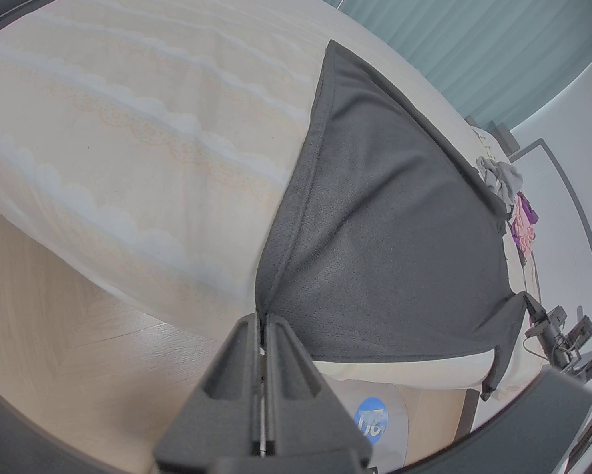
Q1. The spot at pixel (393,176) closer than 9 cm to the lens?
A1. no

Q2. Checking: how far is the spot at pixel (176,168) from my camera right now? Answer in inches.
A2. 4.1 in

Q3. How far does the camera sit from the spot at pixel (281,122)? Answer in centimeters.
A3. 15.9 cm

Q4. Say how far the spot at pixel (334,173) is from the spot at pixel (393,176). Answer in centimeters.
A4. 7.9 cm

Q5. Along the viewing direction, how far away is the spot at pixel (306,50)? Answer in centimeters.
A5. 24.3 cm

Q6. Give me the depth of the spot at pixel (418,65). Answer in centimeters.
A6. 109.8 cm

